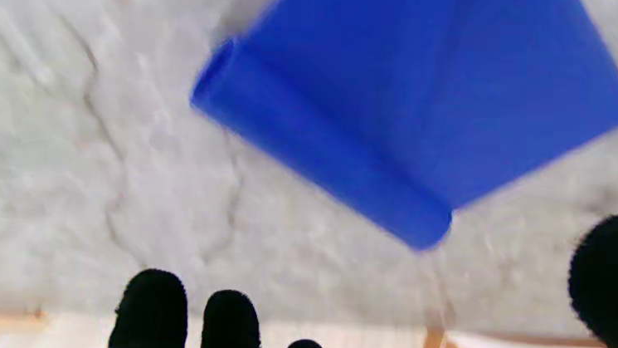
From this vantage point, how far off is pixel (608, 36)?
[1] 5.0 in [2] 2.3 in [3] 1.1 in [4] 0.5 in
1
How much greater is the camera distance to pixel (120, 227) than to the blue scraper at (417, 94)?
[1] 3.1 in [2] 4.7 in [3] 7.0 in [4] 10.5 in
2
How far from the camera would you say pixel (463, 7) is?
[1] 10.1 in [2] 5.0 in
2
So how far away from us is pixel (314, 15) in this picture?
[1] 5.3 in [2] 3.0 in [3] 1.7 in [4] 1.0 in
1
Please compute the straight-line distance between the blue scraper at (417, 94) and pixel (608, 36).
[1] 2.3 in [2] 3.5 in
1
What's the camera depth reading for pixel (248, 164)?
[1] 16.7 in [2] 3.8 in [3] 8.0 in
3
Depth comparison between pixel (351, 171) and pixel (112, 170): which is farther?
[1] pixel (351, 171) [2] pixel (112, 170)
2
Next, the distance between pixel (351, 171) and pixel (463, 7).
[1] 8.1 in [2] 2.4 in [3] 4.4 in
2
